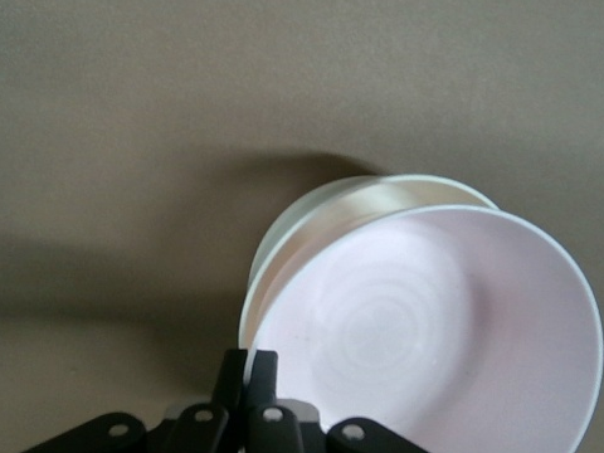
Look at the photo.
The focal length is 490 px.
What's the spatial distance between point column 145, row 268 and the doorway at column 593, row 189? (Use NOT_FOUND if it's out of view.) NOT_FOUND
Find the depth of point column 415, row 300. 20.4 cm
The white bowl at column 342, row 206 is how far from the camera? (Use NOT_FOUND if it's out of view.) 18.5 cm
